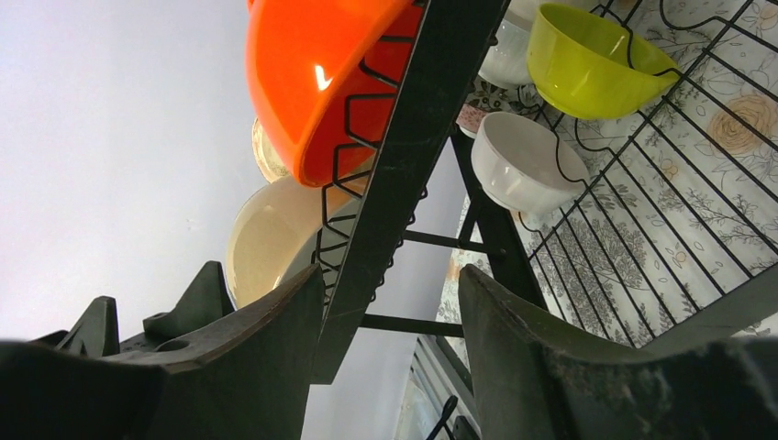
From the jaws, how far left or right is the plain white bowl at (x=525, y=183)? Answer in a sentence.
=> With respect to the gripper tips, the lateral displacement of the plain white bowl at (x=525, y=183) is 11.1 centimetres right.
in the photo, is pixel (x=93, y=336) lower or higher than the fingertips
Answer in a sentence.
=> In the photo, pixel (x=93, y=336) appears lower than the fingertips.
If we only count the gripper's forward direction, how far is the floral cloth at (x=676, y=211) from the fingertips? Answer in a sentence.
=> In the pointing direction, the distance still to close between the jaws and the floral cloth at (x=676, y=211) is 11.0 centimetres.
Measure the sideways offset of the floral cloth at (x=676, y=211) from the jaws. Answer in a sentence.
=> Laterally, the floral cloth at (x=676, y=211) lies away from the gripper tips by 20.8 centimetres right.
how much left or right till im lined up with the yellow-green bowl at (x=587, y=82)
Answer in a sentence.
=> The lateral offset of the yellow-green bowl at (x=587, y=82) from the gripper fingertips is 13.8 centimetres right.
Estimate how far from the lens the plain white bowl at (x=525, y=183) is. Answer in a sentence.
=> Looking through the camera, the plain white bowl at (x=525, y=183) is about 32.9 centimetres away.
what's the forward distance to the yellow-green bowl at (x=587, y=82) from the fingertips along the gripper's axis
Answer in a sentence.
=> In the gripper's forward direction, the gap from the tips to the yellow-green bowl at (x=587, y=82) measures 17.4 centimetres.
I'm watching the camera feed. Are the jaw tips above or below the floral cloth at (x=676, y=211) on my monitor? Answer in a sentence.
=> The jaw tips appear below the floral cloth at (x=676, y=211) in the picture.
